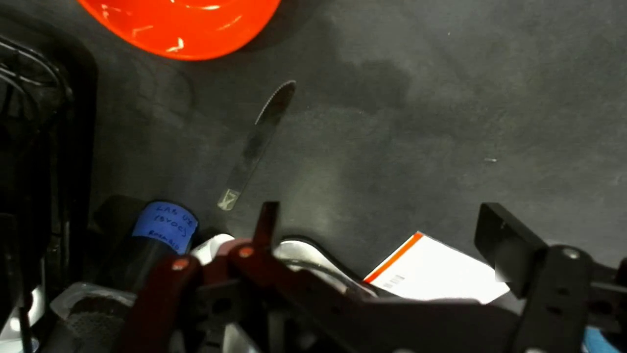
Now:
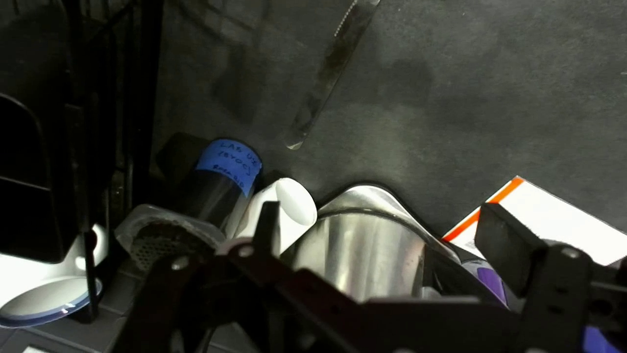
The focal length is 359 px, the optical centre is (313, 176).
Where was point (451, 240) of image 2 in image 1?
[371, 282]
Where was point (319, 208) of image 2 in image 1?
hidden
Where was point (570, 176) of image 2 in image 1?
[458, 232]
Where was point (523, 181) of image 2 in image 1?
[423, 236]
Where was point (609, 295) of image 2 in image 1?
on the gripper
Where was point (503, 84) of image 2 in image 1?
[397, 164]
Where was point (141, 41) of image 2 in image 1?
[74, 133]
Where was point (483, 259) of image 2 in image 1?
[398, 296]
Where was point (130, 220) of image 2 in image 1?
[65, 295]
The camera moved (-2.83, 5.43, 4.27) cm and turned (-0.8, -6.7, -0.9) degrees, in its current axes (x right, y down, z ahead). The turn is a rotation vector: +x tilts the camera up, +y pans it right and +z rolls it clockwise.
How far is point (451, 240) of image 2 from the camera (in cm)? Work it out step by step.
In image 1: (371, 282)
Lens distortion: small
With the camera's turn undone = (371, 282) rotated by (0.8, 6.7, 0.9) degrees = (413, 280)
Disparity in y = 280 − 240 = 40 px
Pixels from centre = 280 − 176 = 104 px
Depth = (focal length × move down − pixels from centre × move ahead) / disparity = (359 × 5.43 − 104 × 4.27) / 40 = (1949.37 − 444.08) / 40 = 1505.29 / 40 = 37.6 cm
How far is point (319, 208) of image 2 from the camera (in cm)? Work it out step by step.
In image 1: hidden, so can't triangulate
Depth by eye ≈ 37.7 cm
